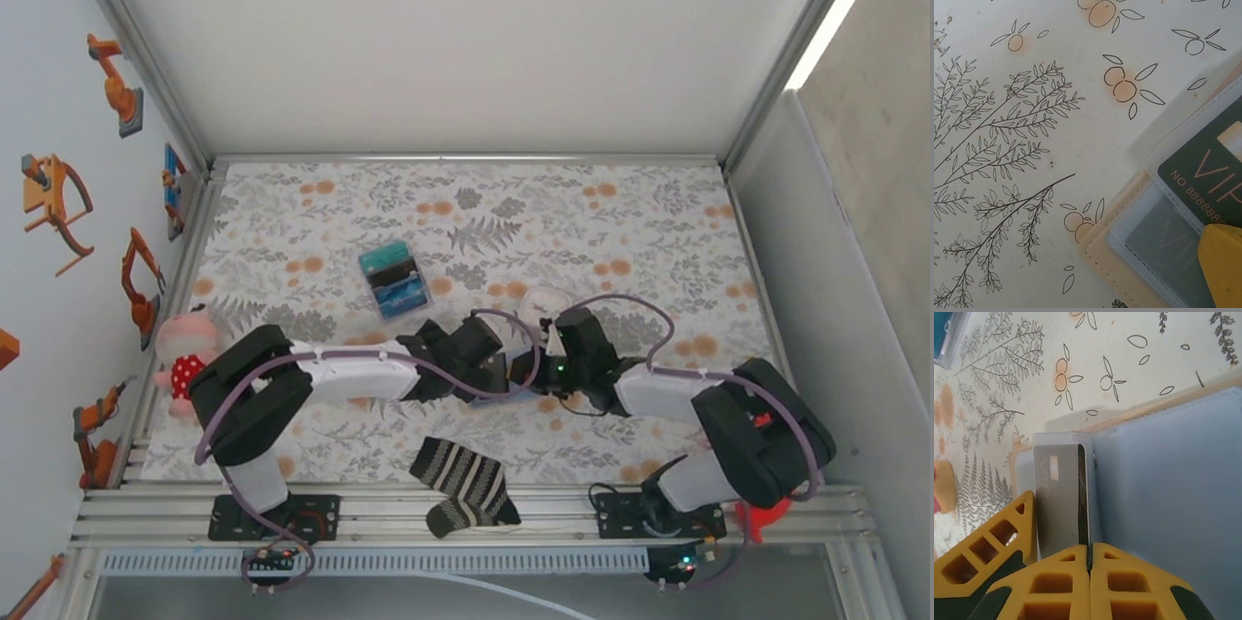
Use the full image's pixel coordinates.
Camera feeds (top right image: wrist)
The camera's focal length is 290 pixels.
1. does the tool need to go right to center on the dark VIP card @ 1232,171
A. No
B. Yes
B.
